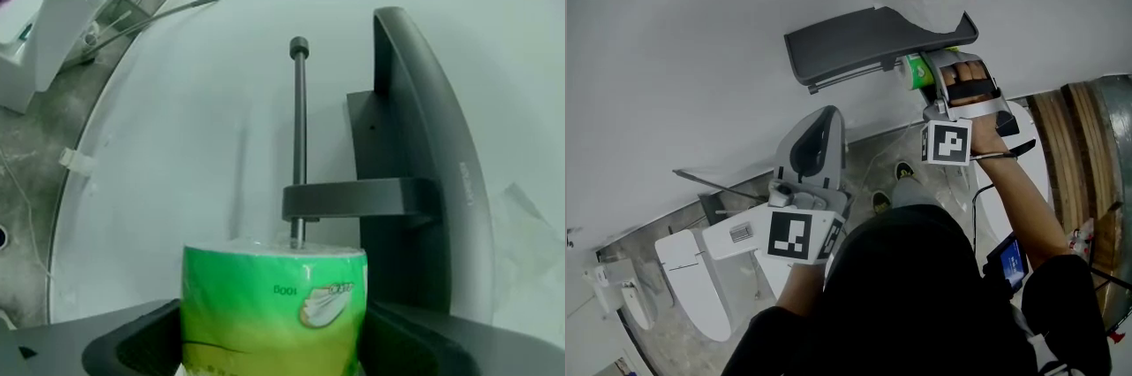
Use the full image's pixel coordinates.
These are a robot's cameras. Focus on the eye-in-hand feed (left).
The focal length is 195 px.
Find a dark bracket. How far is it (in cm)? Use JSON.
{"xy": [359, 199], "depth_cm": 8.4}
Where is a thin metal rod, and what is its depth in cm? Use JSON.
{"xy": [297, 137], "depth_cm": 11.4}
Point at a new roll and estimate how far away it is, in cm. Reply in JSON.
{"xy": [272, 357], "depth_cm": 4.8}
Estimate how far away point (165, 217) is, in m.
0.252
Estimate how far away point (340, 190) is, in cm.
8.8
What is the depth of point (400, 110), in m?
0.135
